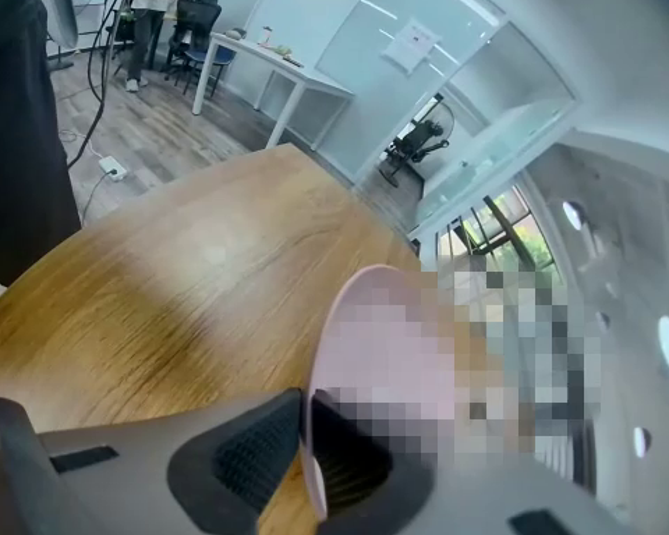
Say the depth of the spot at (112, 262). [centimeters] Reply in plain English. The depth of the spot at (112, 262) is 11.3 centimeters.
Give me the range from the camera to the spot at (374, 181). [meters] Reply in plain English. The camera sees the spot at (374, 181) at a depth of 2.848 meters.
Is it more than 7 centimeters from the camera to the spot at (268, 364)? yep
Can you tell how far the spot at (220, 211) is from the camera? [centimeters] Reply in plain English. In camera coordinates, the spot at (220, 211) has a depth of 20.1 centimeters.
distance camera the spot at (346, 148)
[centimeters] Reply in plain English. The distance between the lens and the spot at (346, 148) is 221.8 centimeters.
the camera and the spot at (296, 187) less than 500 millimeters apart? yep
